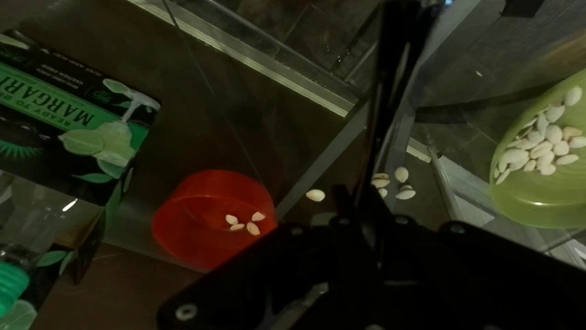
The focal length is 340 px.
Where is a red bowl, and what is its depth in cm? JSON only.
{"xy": [219, 183], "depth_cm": 29.9}
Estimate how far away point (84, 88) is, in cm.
23.7
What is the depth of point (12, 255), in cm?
17.0
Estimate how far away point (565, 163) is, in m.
0.293
